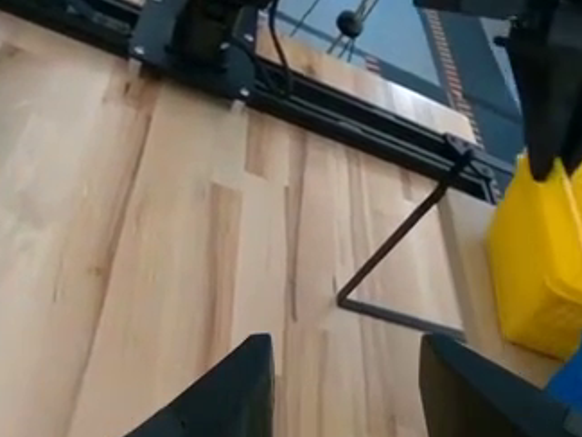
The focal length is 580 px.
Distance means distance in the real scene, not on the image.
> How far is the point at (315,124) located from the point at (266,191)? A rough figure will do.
The vector from the point at (315,124) to the point at (266,191) has a length of 135 mm.
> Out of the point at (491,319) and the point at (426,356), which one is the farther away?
For the point at (491,319) versus the point at (426,356), the deeper object is the point at (491,319).
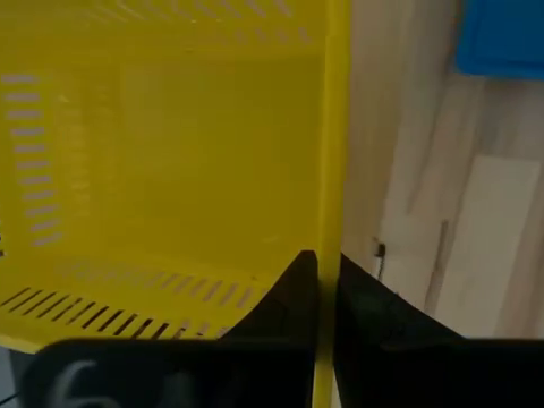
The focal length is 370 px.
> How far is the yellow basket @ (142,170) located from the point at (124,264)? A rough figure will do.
The vector from the yellow basket @ (142,170) to the point at (124,264) has a length of 55 mm.
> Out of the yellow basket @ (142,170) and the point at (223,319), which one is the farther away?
For the yellow basket @ (142,170) versus the point at (223,319), the deeper object is the yellow basket @ (142,170).
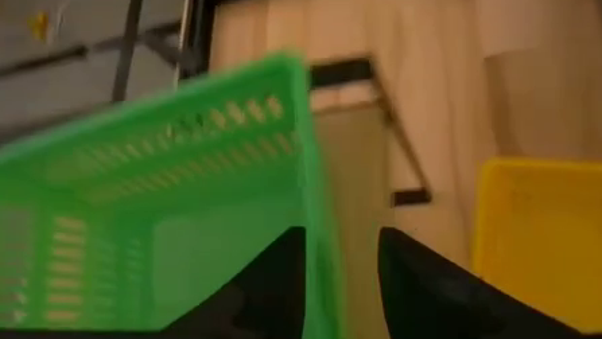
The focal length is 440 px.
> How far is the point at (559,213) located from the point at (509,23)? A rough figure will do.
The vector from the point at (559,213) to the point at (509,23) has a length of 146 mm.
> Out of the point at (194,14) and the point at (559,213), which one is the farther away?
For the point at (194,14) versus the point at (559,213), the deeper object is the point at (194,14).
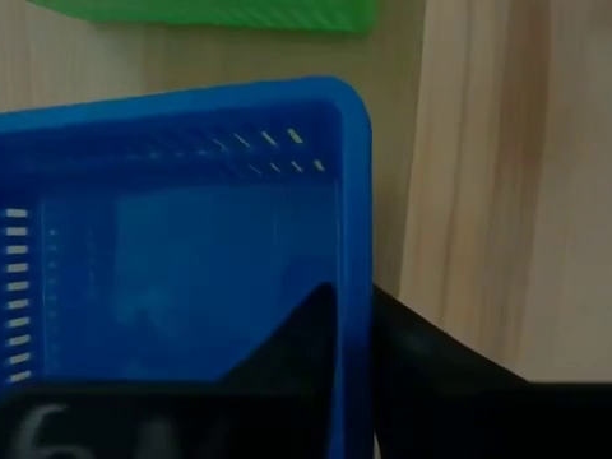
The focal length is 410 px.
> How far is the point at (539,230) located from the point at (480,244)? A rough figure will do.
The vector from the point at (539,230) to the point at (480,244) has a length of 36 mm.
